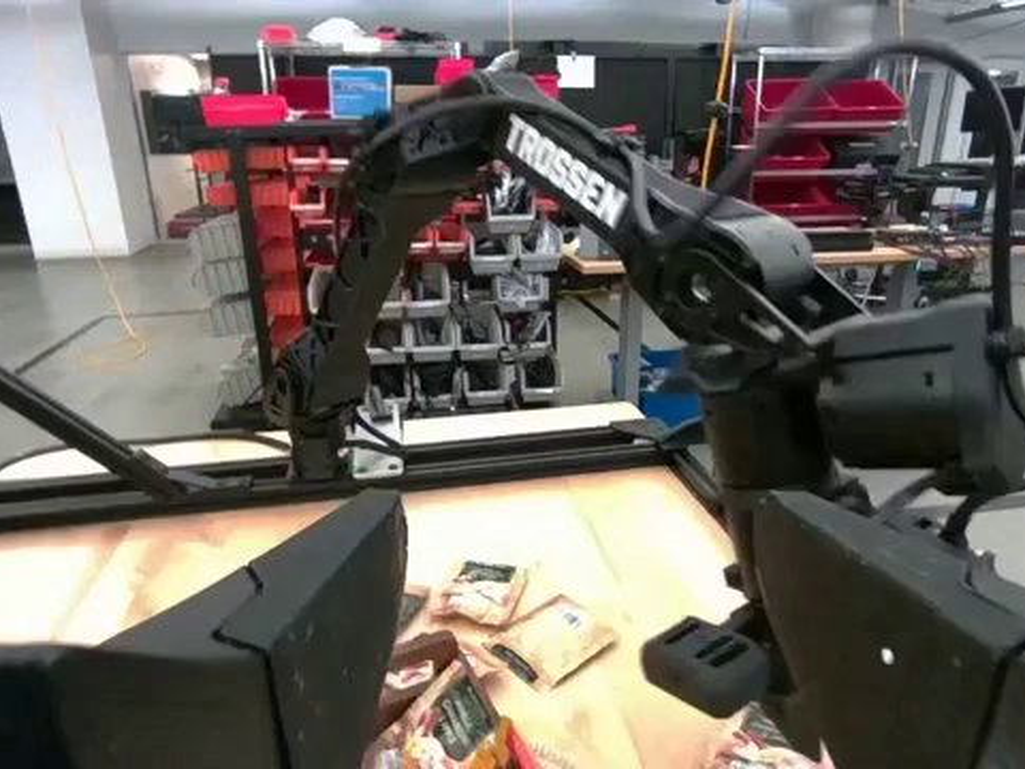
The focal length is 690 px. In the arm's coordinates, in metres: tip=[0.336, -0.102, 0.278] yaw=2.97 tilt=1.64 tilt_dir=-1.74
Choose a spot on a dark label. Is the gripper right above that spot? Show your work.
Dark label: at (464, 725)
Going straight down, the gripper lands: below the picture
Error right in the picture ≈ -0.041 m
Error up in the picture ≈ 0.192 m
Picture right, in the arm's axes = (cos(yaw), sin(yaw)) = (cos(2.97), sin(2.97)) = (-0.985, 0.171)
Picture up, in the arm's axes = (-sin(yaw), cos(yaw)) = (-0.171, -0.985)
Move = error right × picture right + error up × picture up = -0.041 × (-0.985, 0.171) + 0.192 × (-0.171, -0.985) = (0.008, -0.196) m
New position = tip + move = (0.336, -0.102) + (0.008, -0.196) = (0.344, -0.298) m
Distance to move = √(0.008² + (-0.196)²) = 0.196 m
Lined up (within 0.02 m)? 0.196 ≥ 0.02, so no
